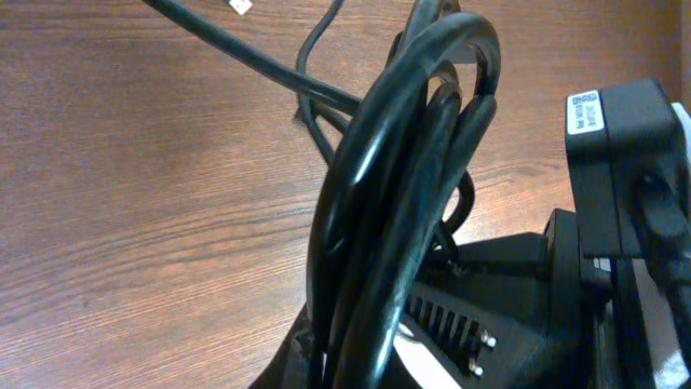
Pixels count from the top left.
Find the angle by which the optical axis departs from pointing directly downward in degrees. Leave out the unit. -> 28
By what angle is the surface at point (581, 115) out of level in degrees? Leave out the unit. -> 85
